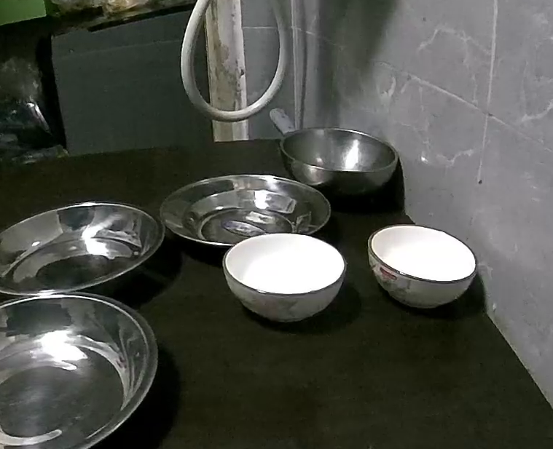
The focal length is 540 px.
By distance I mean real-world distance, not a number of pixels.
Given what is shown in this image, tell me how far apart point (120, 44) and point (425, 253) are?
1.063m

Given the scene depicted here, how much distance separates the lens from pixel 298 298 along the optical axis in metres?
0.359

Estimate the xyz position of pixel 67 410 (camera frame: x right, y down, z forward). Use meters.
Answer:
(-0.127, 0.111, 0.296)

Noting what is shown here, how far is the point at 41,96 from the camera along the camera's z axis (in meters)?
1.843

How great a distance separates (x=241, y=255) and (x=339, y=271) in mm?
77

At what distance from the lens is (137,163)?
69.7cm

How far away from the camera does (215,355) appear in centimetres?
35.6

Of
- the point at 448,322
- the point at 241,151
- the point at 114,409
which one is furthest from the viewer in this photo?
the point at 241,151

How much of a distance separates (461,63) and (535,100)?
0.349 feet

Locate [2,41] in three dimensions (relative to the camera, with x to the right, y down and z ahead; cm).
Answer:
(-104.9, -80.6, 191.6)

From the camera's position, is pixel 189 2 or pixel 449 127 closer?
pixel 449 127

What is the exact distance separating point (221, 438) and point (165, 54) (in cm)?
116.9

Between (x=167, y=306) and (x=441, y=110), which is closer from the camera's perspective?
(x=167, y=306)

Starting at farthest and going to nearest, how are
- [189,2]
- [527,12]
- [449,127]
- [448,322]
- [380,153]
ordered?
[189,2] > [380,153] > [449,127] > [448,322] > [527,12]

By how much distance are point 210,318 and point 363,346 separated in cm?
11.5

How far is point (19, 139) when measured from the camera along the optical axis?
5.729ft

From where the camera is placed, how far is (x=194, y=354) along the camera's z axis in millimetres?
357

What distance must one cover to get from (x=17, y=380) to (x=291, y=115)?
0.787 m

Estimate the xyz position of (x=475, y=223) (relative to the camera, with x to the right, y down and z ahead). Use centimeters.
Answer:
(16.7, -0.8, 43.5)

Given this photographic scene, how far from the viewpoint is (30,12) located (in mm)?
1830

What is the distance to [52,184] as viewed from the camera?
0.642m

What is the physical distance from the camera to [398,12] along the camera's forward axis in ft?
1.744

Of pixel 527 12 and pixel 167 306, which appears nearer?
pixel 527 12
